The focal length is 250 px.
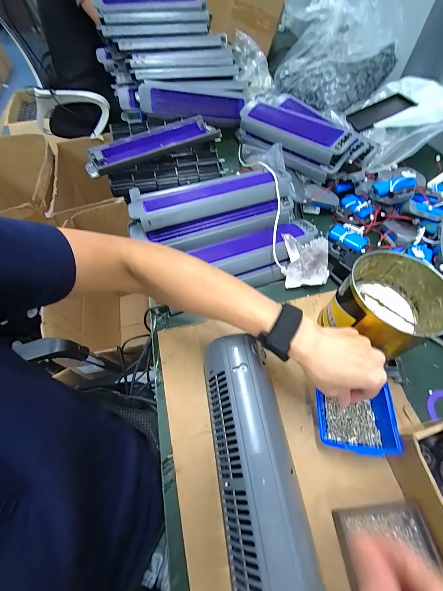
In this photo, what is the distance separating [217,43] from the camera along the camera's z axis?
1.987ft

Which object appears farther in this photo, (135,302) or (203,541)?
(135,302)

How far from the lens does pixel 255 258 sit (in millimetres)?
430

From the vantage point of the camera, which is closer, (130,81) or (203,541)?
(203,541)

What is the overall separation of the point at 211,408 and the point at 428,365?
13.03 inches

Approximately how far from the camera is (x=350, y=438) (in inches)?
12.14

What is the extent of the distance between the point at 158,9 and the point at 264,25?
0.383m

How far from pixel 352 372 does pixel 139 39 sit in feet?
2.592

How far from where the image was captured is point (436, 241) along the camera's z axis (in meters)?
0.442

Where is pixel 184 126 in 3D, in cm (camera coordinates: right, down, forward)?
(-7.9, -36.0, 53.6)

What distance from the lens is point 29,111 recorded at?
1.624 m

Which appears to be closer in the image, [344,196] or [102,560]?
[102,560]

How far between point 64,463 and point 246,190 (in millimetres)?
441

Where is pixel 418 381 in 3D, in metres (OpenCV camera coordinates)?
(0.287, 0.125, 0.366)

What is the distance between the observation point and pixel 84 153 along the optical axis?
101.5cm

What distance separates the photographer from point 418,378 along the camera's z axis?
36.8cm

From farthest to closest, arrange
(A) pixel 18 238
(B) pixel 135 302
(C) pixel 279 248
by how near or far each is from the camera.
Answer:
(B) pixel 135 302 → (C) pixel 279 248 → (A) pixel 18 238

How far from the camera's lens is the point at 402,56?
2.063 feet

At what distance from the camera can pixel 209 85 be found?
2.020 ft

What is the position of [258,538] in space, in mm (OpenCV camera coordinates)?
(32, 213, 221)

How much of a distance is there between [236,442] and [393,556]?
14.5 centimetres

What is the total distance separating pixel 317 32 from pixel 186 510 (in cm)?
95.4

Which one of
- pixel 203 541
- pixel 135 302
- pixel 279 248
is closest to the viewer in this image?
pixel 203 541
